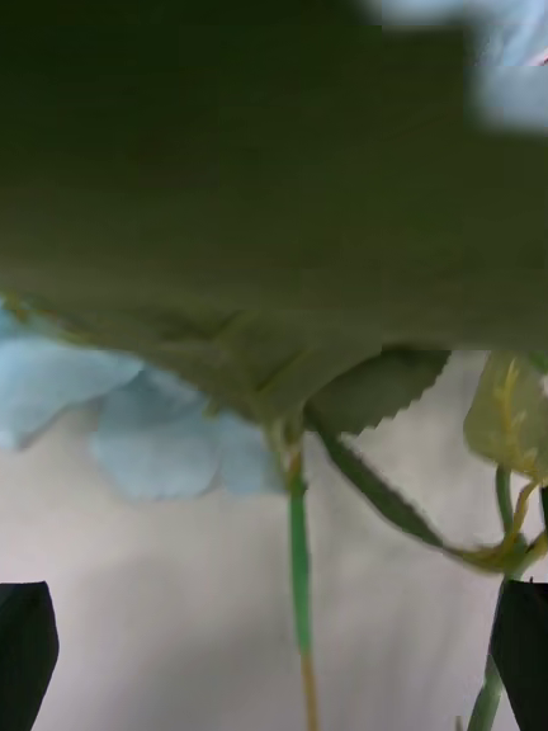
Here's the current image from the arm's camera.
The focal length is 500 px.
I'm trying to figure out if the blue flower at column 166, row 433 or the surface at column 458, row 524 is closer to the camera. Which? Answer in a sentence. Measured from the camera, the closer of the blue flower at column 166, row 433 and the surface at column 458, row 524 is the blue flower at column 166, row 433.
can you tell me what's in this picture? a blurry close-up of what look like artificial flowers with pale blue petals, green leaves and thin stems over a whitish surface, with dark gripper tips at the lower corners.
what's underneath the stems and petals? a whitish surface
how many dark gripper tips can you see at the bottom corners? there are two, one in each corner.
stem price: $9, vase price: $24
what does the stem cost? $9
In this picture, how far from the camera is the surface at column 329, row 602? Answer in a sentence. The distance from the camera to the surface at column 329, row 602 is 6.6 inches.
